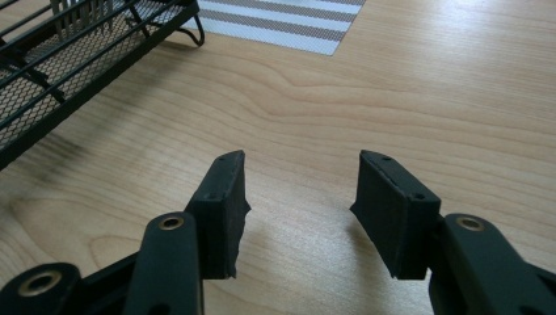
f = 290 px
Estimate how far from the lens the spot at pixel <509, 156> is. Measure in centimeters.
12.5
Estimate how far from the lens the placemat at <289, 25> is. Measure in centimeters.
20.0
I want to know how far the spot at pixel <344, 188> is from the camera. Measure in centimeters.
12.6
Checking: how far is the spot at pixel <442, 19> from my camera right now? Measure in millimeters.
185
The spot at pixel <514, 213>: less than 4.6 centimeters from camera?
Nope.
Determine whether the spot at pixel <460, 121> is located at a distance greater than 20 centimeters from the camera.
Nope.
